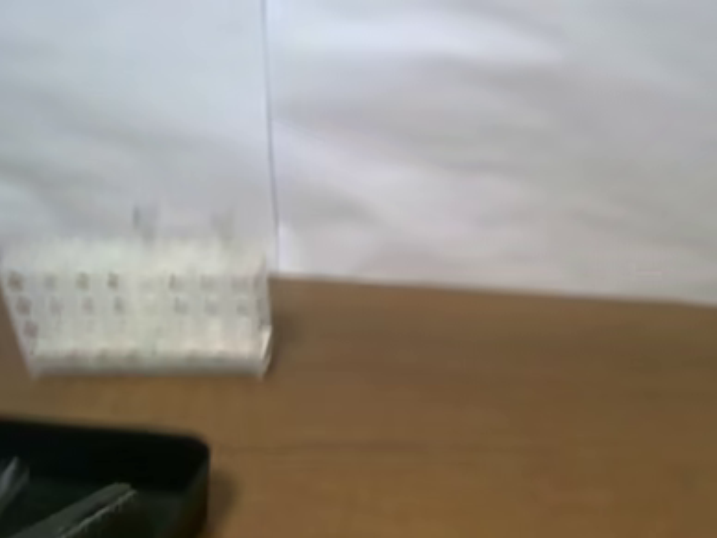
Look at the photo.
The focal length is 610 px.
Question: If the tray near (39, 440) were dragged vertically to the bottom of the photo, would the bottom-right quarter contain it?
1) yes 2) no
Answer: 2)

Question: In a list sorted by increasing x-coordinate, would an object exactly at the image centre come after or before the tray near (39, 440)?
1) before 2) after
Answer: 2)

